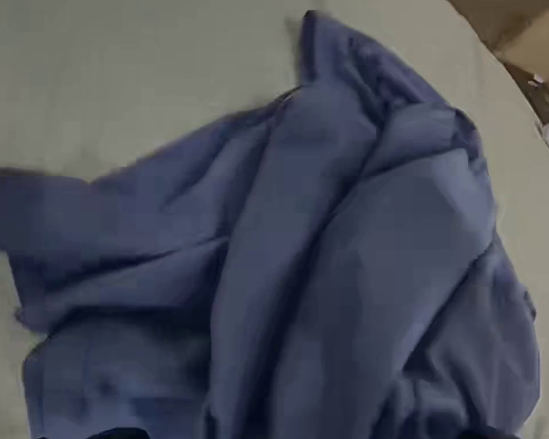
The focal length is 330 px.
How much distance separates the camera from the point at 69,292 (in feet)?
0.441

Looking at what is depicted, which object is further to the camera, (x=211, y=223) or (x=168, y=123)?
(x=168, y=123)

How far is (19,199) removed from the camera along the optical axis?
0.143 metres

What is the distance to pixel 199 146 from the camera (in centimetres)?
18.9

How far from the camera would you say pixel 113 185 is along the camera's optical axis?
0.165 metres

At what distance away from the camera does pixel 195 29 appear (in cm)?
23.8

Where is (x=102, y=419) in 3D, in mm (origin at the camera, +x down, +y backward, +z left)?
(83, -113, 79)

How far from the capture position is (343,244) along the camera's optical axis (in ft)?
0.476

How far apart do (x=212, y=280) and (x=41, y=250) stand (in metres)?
0.090

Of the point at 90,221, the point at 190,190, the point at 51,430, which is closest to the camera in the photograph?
the point at 51,430

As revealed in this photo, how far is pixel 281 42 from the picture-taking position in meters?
0.260

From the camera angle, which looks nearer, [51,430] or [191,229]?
[51,430]

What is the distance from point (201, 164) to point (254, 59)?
0.365 ft

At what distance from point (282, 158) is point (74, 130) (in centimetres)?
12.8

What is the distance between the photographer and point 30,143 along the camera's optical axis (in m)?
0.164

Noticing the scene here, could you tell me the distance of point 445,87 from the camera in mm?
332

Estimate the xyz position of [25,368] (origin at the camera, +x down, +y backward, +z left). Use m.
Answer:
(0.063, -0.118, 0.123)

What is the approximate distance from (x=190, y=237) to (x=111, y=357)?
0.230 ft

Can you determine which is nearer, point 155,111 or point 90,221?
point 90,221

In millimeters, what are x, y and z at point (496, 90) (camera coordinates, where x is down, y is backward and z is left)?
(-213, -402, -322)

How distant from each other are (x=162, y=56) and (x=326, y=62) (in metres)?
0.125

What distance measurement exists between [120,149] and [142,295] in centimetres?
8.9

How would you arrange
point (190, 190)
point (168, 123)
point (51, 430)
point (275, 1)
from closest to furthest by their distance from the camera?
point (51, 430), point (190, 190), point (168, 123), point (275, 1)
